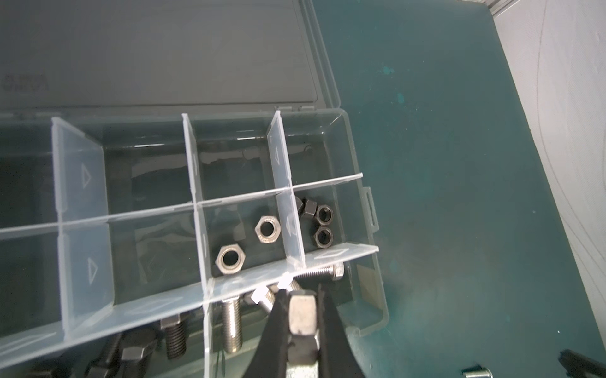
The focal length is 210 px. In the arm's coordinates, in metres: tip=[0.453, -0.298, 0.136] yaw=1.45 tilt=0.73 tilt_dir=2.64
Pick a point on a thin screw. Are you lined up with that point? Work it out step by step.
Thin screw: pixel (232, 320)
Where the gripper would land if lowered vertically: (297, 305)
Error right in the image ≈ -0.023 m
Error up in the image ≈ -0.038 m
Image right, in the arm's axes = (cos(yaw), sin(yaw)) = (cos(1.45), sin(1.45)) = (0.121, 0.993)
Image up, in the arm's axes = (-sin(yaw), cos(yaw)) = (-0.993, 0.121)
Move = error right × image right + error up × image up = -0.023 × (0.121, 0.993) + (-0.038) × (-0.993, 0.121) = (0.035, -0.027) m
New position = tip + move = (0.453, -0.298) + (0.035, -0.027) = (0.488, -0.325) m
Distance to move = √(0.035² + (-0.027)²) = 0.044 m
Lined up (within 0.02 m)? 0.044 ≥ 0.02, so no
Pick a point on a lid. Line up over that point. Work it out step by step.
Lid: pixel (154, 57)
Where the gripper would land if lowered vertically: (297, 305)
Error right in the image ≈ -0.107 m
Error up in the image ≈ 0.188 m
Image right, in the arm's axes = (cos(yaw), sin(yaw)) = (cos(1.45), sin(1.45)) = (0.121, 0.993)
Image up, in the arm's axes = (-sin(yaw), cos(yaw)) = (-0.993, 0.121)
Move = error right × image right + error up × image up = -0.107 × (0.121, 0.993) + 0.188 × (-0.993, 0.121) = (-0.200, -0.084) m
New position = tip + move = (0.453, -0.298) + (-0.200, -0.084) = (0.253, -0.382) m
Distance to move = √((-0.200)² + (-0.084)²) = 0.217 m
Lined up already (within 0.02 m)? 0.217 ≥ 0.02, so no
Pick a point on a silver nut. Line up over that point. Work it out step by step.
Silver nut: pixel (230, 259)
Where the gripper would land if lowered vertically: (297, 305)
Error right in the image ≈ -0.026 m
Error up in the image ≈ 0.007 m
Image right, in the arm's axes = (cos(yaw), sin(yaw)) = (cos(1.45), sin(1.45)) = (0.121, 0.993)
Image up, in the arm's axes = (-sin(yaw), cos(yaw)) = (-0.993, 0.121)
Move = error right × image right + error up × image up = -0.026 × (0.121, 0.993) + 0.007 × (-0.993, 0.121) = (-0.010, -0.025) m
New position = tip + move = (0.453, -0.298) + (-0.010, -0.025) = (0.443, -0.323) m
Distance to move = √((-0.010)² + (-0.025)²) = 0.027 m
Lined up already (within 0.02 m)? 0.027 ≥ 0.02, so no
